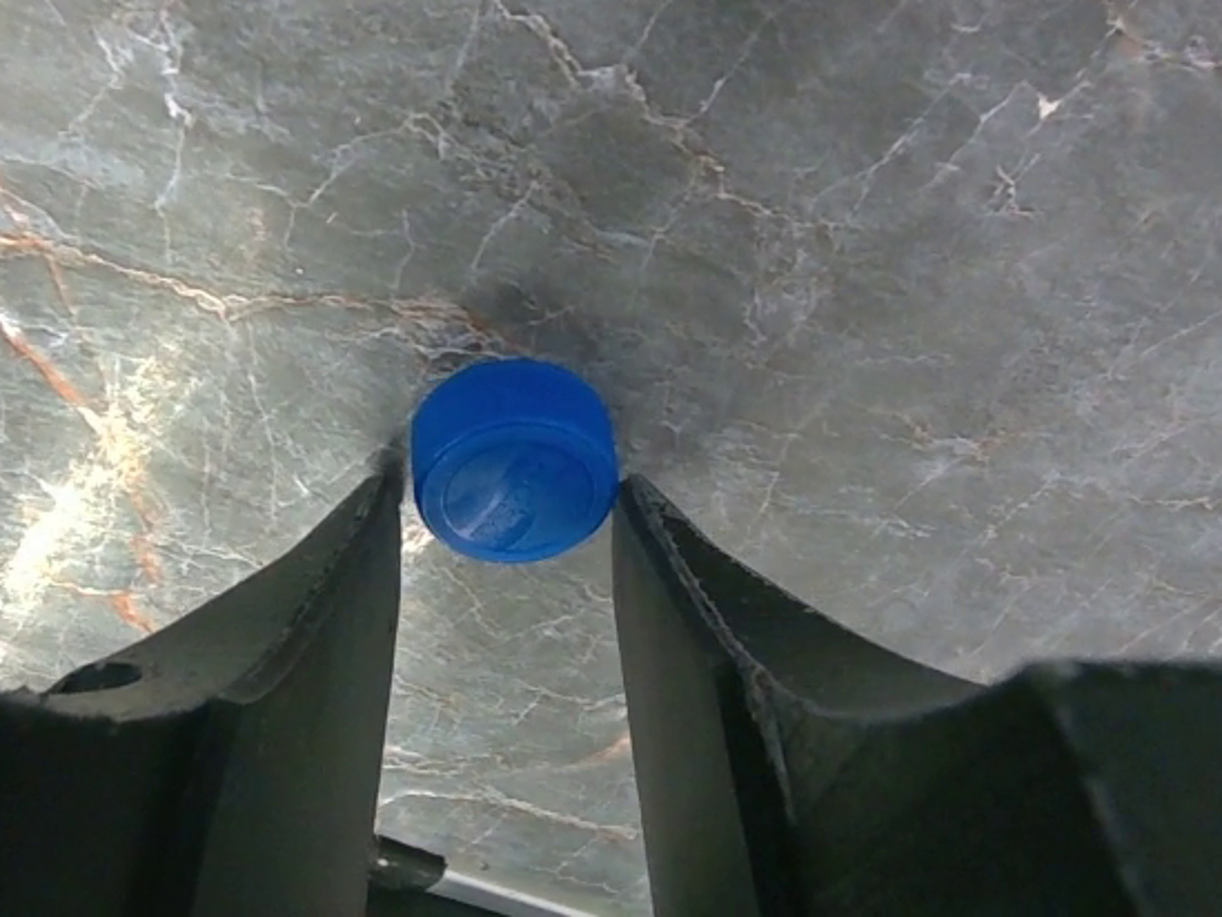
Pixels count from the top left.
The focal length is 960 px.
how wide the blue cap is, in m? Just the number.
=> 0.027
